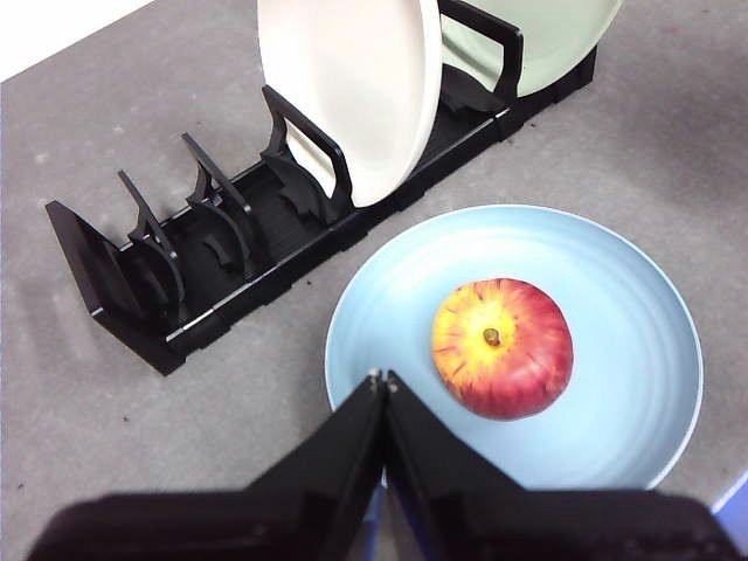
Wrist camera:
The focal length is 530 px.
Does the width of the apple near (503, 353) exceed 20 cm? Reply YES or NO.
NO
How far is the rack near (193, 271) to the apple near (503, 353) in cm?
24.2 cm
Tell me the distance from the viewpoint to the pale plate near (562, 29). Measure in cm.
37.6 cm
